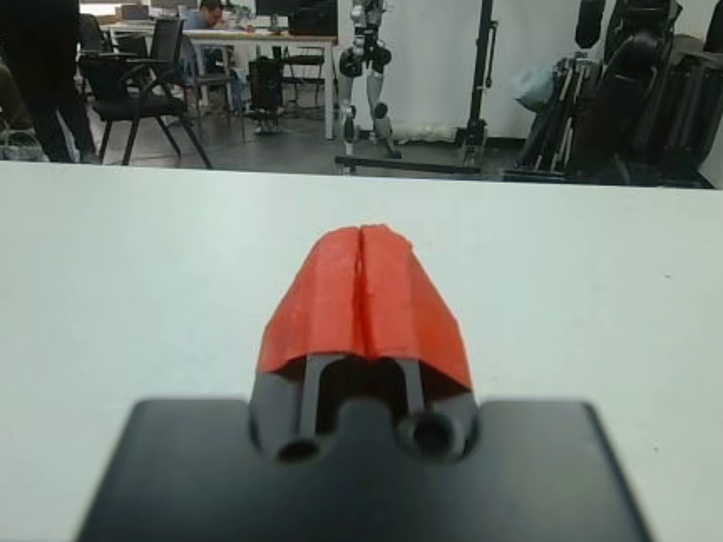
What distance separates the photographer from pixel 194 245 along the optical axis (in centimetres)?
43.8

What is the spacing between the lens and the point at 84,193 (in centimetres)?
55.6

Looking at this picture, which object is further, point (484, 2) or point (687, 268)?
point (484, 2)

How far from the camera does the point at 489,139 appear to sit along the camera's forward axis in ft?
9.53

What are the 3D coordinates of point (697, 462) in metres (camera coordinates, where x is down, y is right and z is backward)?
(0.088, 0.154, -0.227)

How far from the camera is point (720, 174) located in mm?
2436

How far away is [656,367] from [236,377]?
242 millimetres

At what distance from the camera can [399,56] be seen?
2.82 metres

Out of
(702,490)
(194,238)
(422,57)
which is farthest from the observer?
(422,57)

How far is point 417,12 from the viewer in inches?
105.86

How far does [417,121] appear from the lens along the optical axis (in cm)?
296.0

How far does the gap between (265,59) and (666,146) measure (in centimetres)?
264.7

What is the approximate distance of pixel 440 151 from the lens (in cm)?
297.7

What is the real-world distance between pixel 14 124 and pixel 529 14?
2.98 metres

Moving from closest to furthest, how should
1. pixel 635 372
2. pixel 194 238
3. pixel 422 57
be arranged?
pixel 635 372 < pixel 194 238 < pixel 422 57

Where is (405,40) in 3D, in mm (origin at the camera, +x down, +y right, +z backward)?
(-1260, 242, -2771)

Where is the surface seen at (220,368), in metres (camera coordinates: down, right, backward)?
(0.057, -0.082, -0.287)

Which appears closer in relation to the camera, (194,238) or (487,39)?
(194,238)

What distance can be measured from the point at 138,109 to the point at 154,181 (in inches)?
84.71

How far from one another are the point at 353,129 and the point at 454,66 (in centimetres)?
65.2

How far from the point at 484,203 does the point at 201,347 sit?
34.0cm

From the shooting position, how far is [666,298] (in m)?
0.36

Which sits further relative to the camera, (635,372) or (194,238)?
(194,238)
